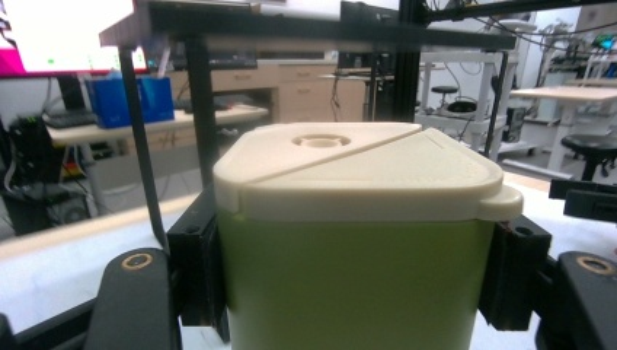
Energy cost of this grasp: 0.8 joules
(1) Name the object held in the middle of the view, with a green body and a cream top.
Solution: a lidded plastic container
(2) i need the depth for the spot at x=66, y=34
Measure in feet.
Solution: 4.1 ft
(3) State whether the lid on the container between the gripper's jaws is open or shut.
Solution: shut
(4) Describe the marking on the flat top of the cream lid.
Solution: It has a diagonal seam across it and a round ring-shaped detail near the far edge.
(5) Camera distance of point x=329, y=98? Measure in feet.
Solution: 10.4 ft
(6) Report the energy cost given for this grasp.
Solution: The energy cost given for this grasp is 0.8 joules.
